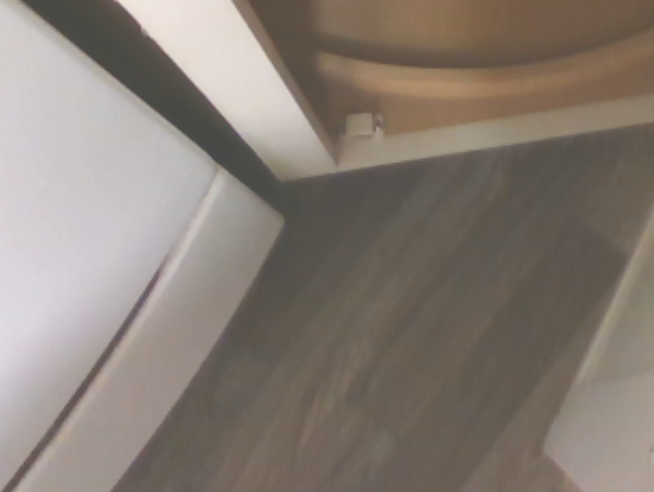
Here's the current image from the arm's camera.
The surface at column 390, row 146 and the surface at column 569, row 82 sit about 165 mm from each other.
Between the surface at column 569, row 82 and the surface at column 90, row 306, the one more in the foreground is the surface at column 90, row 306.
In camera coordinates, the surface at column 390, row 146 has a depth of 1087 mm.
